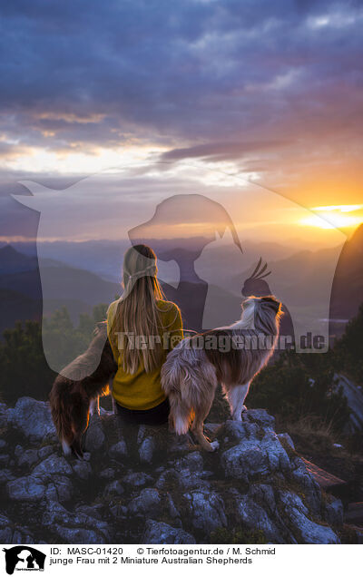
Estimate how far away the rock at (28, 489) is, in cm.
377.1
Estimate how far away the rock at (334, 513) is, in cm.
396.7
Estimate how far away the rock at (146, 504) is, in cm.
361.5
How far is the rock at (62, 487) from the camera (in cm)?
379.1
